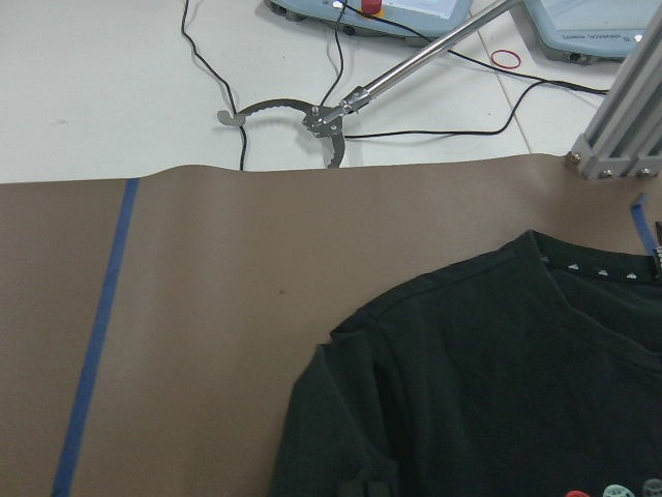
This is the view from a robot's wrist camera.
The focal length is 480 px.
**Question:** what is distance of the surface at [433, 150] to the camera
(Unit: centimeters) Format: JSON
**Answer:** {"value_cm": 56.9}

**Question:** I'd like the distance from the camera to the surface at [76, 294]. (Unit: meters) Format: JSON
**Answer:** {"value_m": 0.335}

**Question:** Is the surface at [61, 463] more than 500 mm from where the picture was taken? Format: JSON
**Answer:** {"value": false}

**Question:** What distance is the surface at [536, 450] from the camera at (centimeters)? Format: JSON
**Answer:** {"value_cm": 27.6}

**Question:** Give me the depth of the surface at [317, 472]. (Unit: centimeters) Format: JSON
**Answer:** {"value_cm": 24.0}

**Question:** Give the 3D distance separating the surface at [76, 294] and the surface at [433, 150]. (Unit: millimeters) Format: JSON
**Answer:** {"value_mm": 408}

